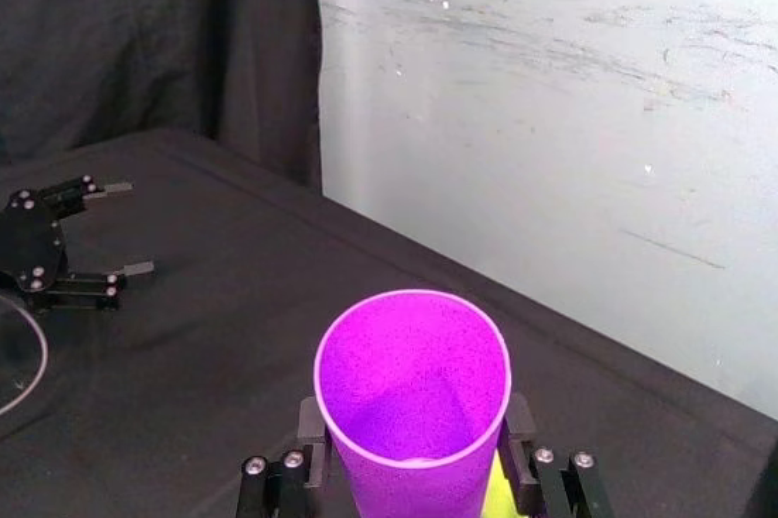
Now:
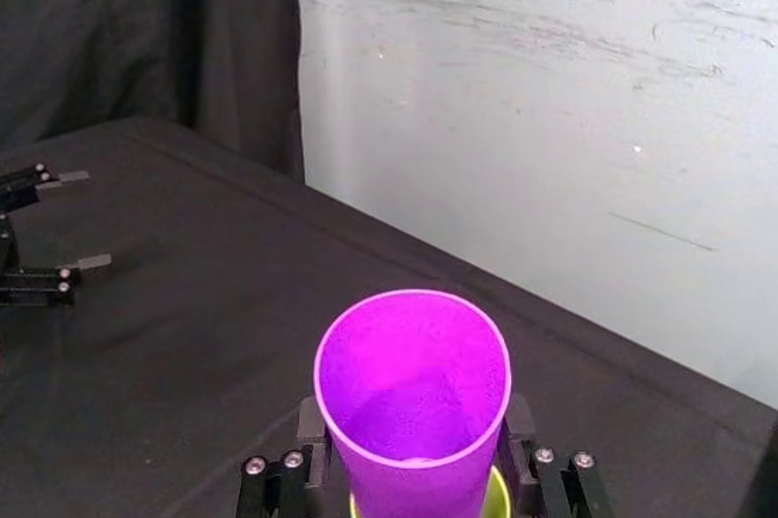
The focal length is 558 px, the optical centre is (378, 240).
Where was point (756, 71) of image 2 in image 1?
[763, 96]
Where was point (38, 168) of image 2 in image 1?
[85, 180]
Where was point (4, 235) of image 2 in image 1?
[57, 242]
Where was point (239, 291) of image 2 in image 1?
[265, 298]
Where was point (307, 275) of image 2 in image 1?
[329, 285]
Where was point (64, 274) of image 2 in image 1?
[111, 280]
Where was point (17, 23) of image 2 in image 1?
[55, 38]
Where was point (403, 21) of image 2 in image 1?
[421, 40]
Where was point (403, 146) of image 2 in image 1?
[418, 159]
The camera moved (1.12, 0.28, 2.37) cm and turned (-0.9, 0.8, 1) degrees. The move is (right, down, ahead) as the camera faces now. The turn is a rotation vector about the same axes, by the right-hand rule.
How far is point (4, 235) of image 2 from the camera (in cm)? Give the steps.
Same point in image 1: (57, 242)
Lens distortion: small
With the camera's turn undone = (57, 242) rotated by (0.9, -0.8, -1) degrees = (47, 239)
Disparity in x = 47 - 4 = 43 px
Pixels from centre = 47 - 378 = -331 px
Depth = (focal length × move right - pixels from centre × move ahead) / disparity = (558 × 1.12 - (-331) × 2.37) / 43 = (624.96 - (-784.47)) / 43 = 1409.43 / 43 = 32.8 cm
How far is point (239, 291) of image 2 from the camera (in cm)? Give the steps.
Same point in image 1: (265, 298)
Lens distortion: small
With the camera's turn undone = (265, 298) rotated by (0.9, -0.8, -1) degrees = (258, 291)
Disparity in x = 258 - 239 = 19 px
Pixels from centre = 258 - 378 = -120 px
Depth = (focal length × move right - pixels from centre × move ahead) / disparity = (558 × 1.12 - (-120) × 2.37) / 19 = (624.96 - (-284.4)) / 19 = 909.36 / 19 = 47.9 cm
